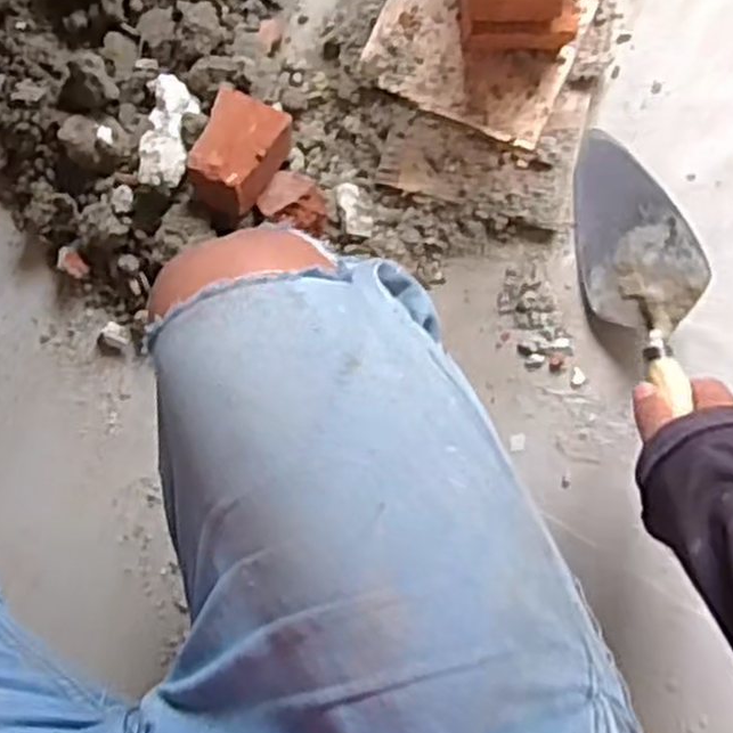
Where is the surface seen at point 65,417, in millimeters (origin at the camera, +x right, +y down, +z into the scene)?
(-247, 38, 712)

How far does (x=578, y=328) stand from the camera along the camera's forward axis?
0.720 metres

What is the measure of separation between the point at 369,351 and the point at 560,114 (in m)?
0.365

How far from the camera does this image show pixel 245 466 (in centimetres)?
41.3

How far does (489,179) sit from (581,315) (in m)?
0.128

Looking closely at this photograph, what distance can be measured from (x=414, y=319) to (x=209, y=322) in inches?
4.58

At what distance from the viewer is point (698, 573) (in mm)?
549

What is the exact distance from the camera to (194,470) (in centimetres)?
44.1

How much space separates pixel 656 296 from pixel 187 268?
1.266 feet

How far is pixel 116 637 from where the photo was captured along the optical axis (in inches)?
28.02

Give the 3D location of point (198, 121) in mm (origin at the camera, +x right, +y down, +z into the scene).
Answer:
(-129, -189, 643)

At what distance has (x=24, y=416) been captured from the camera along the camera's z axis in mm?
711

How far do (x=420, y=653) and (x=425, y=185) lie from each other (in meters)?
0.398

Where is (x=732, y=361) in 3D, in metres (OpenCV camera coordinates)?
(0.275, -0.012, 0.721)

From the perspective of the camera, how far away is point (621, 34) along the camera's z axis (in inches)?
28.11

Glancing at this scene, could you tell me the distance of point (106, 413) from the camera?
0.713 m

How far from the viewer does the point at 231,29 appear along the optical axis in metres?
0.683

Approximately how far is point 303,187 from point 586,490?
1.046 feet
